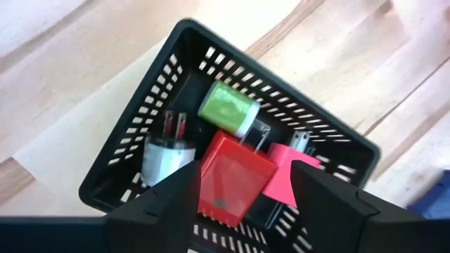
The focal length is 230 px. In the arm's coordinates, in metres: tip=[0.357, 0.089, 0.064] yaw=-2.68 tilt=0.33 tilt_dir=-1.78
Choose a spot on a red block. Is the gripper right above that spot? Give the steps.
Red block: at (232, 178)
Spot straight below the gripper: (229, 151)
Gap right in the picture ≈ 0.002 m
Gap up in the picture ≈ -0.018 m
Picture right, in the arm's axes = (cos(yaw), sin(yaw)) = (cos(-2.68), sin(-2.68)) = (-0.895, -0.445)
Picture up, in the arm's axes = (-sin(yaw), cos(yaw)) = (0.445, -0.895)
Move = gap right × picture right + gap up × picture up = 0.002 × (-0.895, -0.445) + (-0.018) × (0.445, -0.895) = (-0.010, 0.015) m
Goal = tip + move = (0.357, 0.089) + (-0.010, 0.015) = (0.347, 0.104) m
Distance to move = √((-0.010)² + 0.015²) = 0.018 m
Lined up (within 0.02 m)? 0.018 < 0.02, so yes
